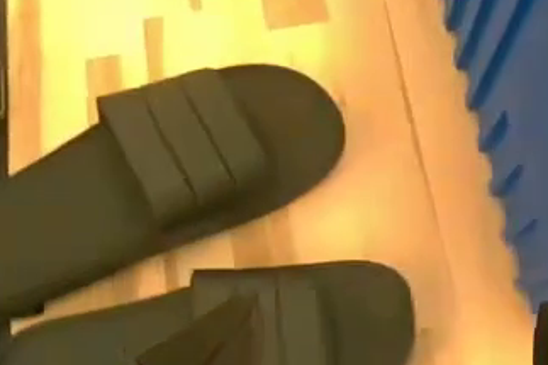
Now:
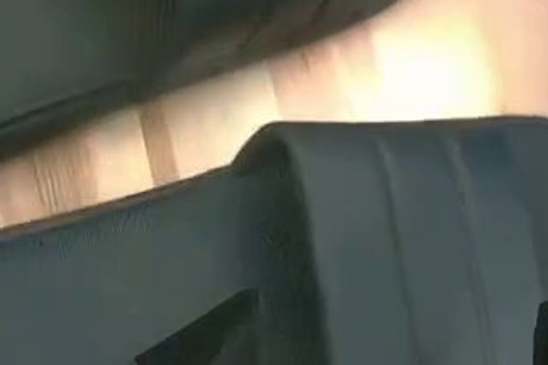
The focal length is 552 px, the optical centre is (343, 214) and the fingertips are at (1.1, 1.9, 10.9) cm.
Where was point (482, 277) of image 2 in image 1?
[290, 345]
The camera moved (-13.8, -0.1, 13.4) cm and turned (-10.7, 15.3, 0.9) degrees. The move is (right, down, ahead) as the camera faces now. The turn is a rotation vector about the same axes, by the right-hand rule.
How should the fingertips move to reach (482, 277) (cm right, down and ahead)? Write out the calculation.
Same point in image 1: (290, 345)
Lens distortion: small
Without the rotation = (290, 345) rotated by (10.7, -15.3, -0.9) degrees = (138, 246)
Disparity in x = 138 - 482 = -344 px
Pixels from centre = 138 - 343 = -205 px
Depth = (focal length * move right - pixels from centre * move ahead) / disparity = (552 * (-13.8) - (-205) * 13.4) / (-344) = (-7617.6 - (-2747)) / (-344) = -4870.6 / (-344) = 14.2 cm
Right of the camera = (x - centre x) * depth / focal length = (482 - 343) * 14.2 / 552 = 3.6 cm
Down from the camera = (y - centre y) * depth / focal length = (277 - 214) * 14.2 / 552 = 1.6 cm
From the fingertips = (right, down, depth) - fingertips = (3.6, 1.6, 14.2) - (1.1, 1.9, 10.9) = (2.5, -0.3, 3.3) cm
Between the fingers? no
